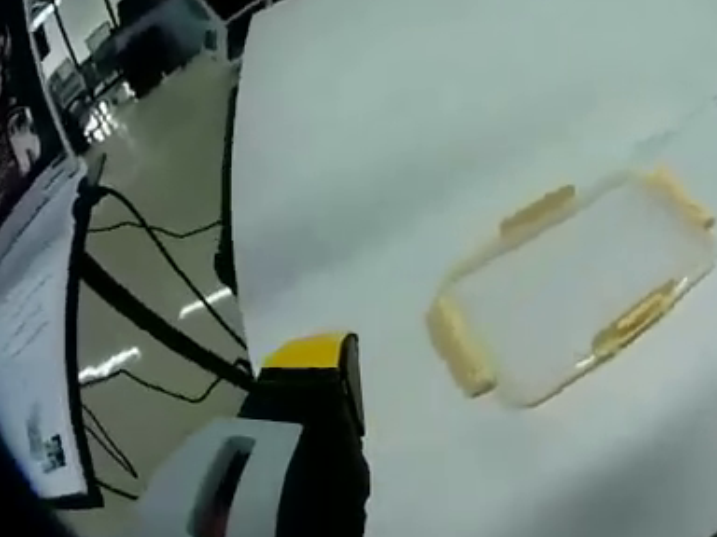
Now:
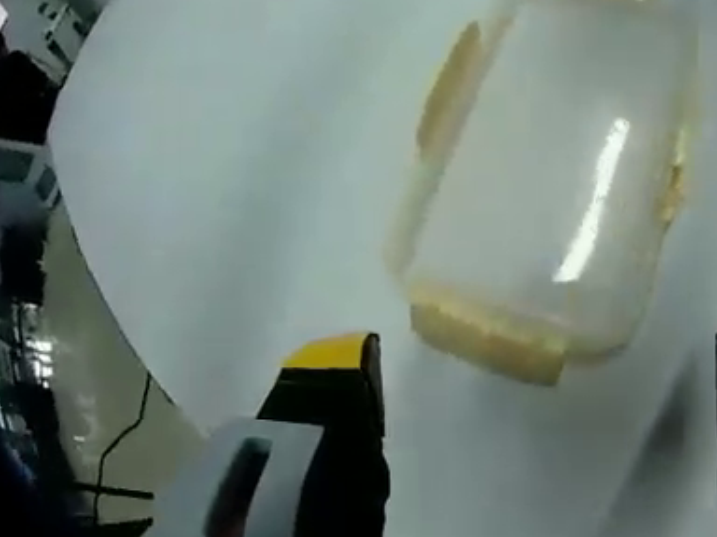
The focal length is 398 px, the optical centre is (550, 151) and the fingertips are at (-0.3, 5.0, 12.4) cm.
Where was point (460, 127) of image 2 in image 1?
[532, 236]
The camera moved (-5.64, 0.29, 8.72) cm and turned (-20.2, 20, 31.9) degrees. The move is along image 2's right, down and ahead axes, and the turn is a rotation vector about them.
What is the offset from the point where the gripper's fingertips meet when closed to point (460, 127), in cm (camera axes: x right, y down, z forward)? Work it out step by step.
In image 1: (532, 236)
Lens distortion: small
Without the rotation = (532, 236) rotated by (20.2, -20, -31.9) degrees = (404, 137)
Parallax in x = 404 - 460 = -56 px
Pixels from centre = 404 - 550 = -146 px
Depth = (focal length * move right - pixels from centre * move ahead) / parallax = (398 * (-5.64) - (-146) * 8.72) / (-56) = (-2244.72 - (-1273.12)) / (-56) = -971.6 / (-56) = 17.4 cm
Right of the camera = (x - centre x) * depth / focal length = (460 - 550) * 17.4 / 398 = -3.9 cm
Down from the camera = (y - centre y) * depth / focal length = (127 - 151) * 17.4 / 398 = -1.0 cm
From the fingertips = (right, down, depth) - fingertips = (-3.9, -1.0, 17.4) - (-0.3, 5.0, 12.4) = (-3.6, -6.0, 5.0) cm
Between the fingers? no
